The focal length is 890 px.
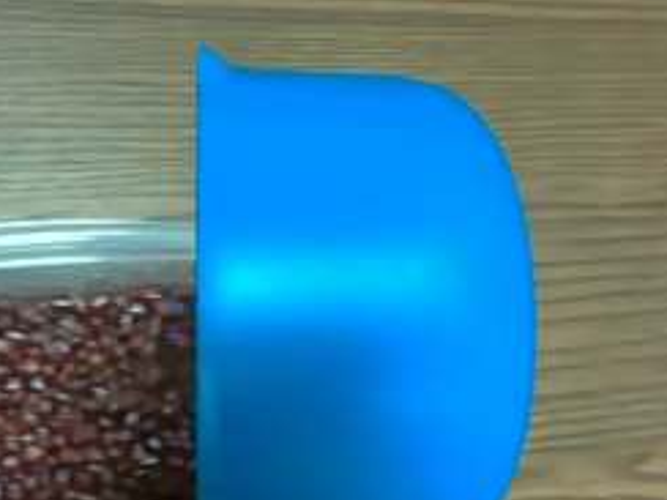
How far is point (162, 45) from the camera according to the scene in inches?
14.31

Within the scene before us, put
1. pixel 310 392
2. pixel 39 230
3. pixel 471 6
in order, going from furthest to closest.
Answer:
pixel 471 6
pixel 39 230
pixel 310 392

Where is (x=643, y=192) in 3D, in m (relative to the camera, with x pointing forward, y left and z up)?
(0.424, -0.140, 0.025)

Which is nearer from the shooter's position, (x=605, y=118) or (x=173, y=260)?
(x=173, y=260)

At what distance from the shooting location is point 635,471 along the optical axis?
0.39 metres

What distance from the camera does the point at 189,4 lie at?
1.218 ft

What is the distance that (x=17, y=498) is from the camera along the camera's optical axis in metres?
0.28

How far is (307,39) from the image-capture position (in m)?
0.39

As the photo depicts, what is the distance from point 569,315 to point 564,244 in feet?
0.10

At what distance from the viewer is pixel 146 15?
1.195ft

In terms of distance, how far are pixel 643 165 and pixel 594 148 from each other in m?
0.03

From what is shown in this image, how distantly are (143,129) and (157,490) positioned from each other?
0.14m

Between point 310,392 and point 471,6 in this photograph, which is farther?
point 471,6

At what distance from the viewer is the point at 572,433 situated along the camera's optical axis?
38.5 cm

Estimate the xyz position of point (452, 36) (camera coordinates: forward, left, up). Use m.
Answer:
(0.409, -0.051, 0.094)

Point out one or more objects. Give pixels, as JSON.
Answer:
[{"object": "bright blue scoop", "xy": [362, 315]}]

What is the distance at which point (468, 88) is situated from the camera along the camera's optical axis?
1.332 ft

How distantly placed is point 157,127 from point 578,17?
0.21m
